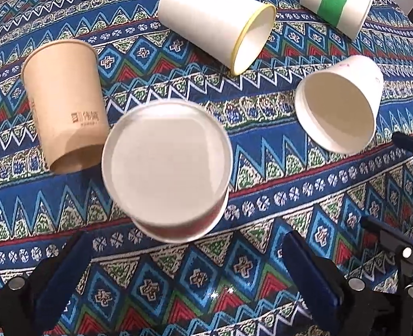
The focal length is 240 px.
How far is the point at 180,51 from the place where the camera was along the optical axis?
0.218 meters

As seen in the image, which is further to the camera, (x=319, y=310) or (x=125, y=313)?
(x=125, y=313)

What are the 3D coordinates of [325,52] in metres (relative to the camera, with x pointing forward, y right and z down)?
(0.246, 0.149, -0.140)

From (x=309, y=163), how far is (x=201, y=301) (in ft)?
0.474

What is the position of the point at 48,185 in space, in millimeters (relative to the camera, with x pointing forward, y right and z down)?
(171, -131, 15)

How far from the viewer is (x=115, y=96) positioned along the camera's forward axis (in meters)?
0.199

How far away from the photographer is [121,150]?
0.093m

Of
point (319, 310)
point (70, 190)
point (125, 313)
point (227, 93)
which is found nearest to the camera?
point (319, 310)

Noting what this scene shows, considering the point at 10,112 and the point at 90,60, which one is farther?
the point at 10,112

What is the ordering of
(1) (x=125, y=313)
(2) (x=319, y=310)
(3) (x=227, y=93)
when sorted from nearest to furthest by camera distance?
(2) (x=319, y=310)
(1) (x=125, y=313)
(3) (x=227, y=93)

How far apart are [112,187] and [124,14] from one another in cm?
24.4

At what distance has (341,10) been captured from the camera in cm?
22.1

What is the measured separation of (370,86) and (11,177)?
31.7cm

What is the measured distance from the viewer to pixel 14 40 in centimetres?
21.3

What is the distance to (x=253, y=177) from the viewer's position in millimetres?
192

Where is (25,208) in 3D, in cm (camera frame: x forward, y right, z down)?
(16.3, -15.3, 3.6)

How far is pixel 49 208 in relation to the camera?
166mm

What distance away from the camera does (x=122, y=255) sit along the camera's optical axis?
0.536 feet

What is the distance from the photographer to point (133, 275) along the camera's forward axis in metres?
0.160

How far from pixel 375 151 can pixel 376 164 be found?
14 millimetres

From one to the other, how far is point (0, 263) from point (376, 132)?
401 mm

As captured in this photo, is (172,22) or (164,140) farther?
(172,22)
